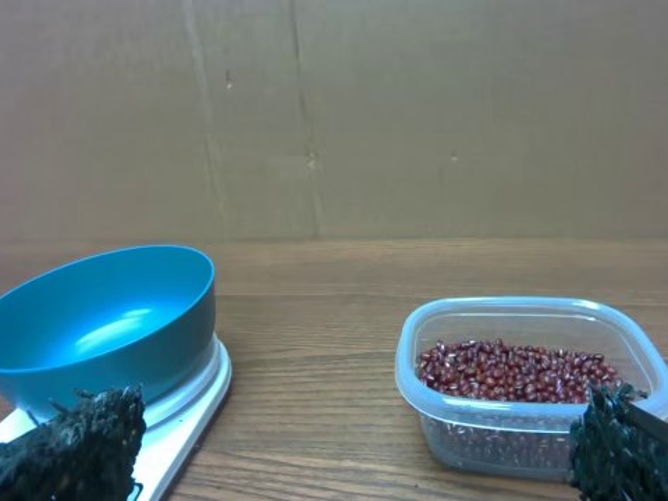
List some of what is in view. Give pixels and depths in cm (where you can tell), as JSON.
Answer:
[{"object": "bowl", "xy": [93, 327], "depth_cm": 40.8}, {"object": "clear plastic tub", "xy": [530, 383]}]

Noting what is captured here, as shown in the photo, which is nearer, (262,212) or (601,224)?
(601,224)

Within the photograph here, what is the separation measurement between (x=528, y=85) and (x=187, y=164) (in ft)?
1.553

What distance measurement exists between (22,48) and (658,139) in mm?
845

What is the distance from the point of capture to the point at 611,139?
0.530m

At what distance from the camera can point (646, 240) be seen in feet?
1.827

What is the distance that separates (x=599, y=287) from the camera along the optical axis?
0.467m

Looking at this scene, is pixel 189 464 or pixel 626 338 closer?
pixel 626 338

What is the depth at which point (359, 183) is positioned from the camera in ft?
2.043

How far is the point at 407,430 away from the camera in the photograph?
325 millimetres

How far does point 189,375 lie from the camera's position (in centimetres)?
34.2

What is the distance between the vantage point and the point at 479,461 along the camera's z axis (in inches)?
10.81

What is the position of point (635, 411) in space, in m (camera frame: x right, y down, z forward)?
(0.054, 0.029, 0.077)

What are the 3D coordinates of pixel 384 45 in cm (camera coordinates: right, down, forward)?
(6.3, -25.1, 54.4)

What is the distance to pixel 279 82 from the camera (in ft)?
1.940

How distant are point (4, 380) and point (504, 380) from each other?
1.008 feet

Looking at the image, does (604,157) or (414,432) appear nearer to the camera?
(414,432)

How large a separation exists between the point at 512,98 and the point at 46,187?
702mm
